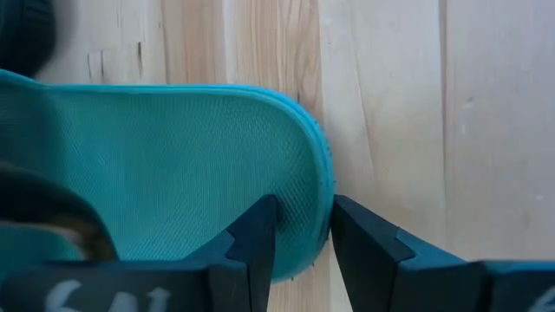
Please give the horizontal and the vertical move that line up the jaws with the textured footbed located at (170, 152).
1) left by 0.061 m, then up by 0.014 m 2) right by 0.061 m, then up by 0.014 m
1)
